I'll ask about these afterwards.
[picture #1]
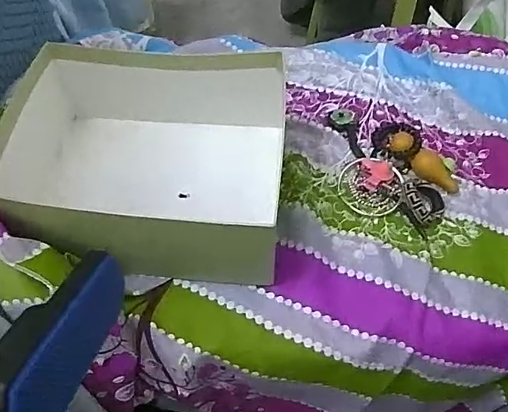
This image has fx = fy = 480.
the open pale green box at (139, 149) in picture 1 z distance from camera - 49 centimetres
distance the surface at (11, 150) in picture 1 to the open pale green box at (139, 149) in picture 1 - 14 centimetres
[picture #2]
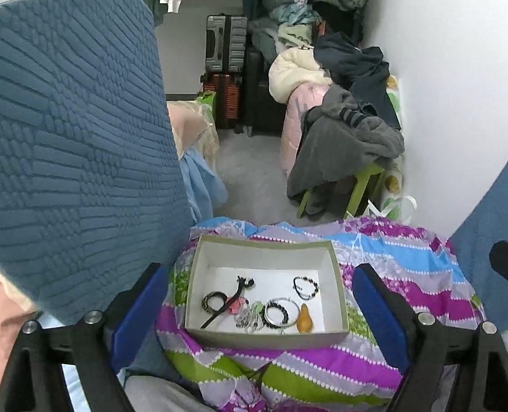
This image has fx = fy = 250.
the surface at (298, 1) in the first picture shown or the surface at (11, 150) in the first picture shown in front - The surface at (11, 150) in the first picture shown
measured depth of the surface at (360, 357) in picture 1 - 38 centimetres
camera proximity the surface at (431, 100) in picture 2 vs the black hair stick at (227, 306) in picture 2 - The black hair stick at (227, 306) in picture 2
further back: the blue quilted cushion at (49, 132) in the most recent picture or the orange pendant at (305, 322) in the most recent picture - The orange pendant
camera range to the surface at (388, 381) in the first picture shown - 39 centimetres
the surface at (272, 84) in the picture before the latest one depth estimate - 44 centimetres
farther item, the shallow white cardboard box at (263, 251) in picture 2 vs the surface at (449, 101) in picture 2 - The surface at (449, 101) in picture 2
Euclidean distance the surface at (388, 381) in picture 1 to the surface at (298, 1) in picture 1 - 91 centimetres
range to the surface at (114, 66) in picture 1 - 44 centimetres
